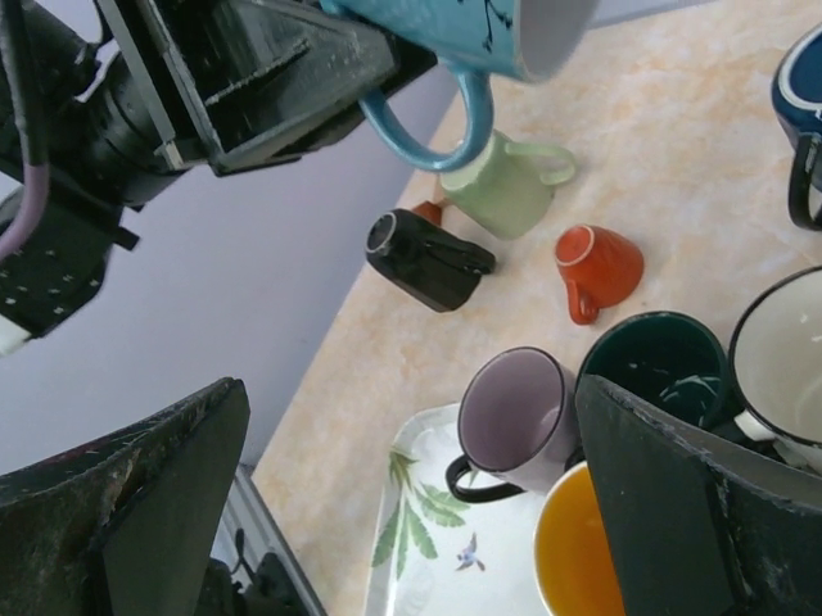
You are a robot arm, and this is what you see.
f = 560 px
Side of the yellow-lined mug seen at <576, 570> with respect to the end effector: left or right? Answer: Right.
What is the remaining forward travel for the fingers to reach the purple mug seen at <519, 435>? Round it. Answer: 11 centimetres.
Looking at the gripper, is the leaf-patterned tray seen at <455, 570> off to its left or its right? Answer: Right.
How much left-right adjustment before the fingers are lined up with the purple mug seen at <519, 435>? Round it. Answer: 7 centimetres to the right.
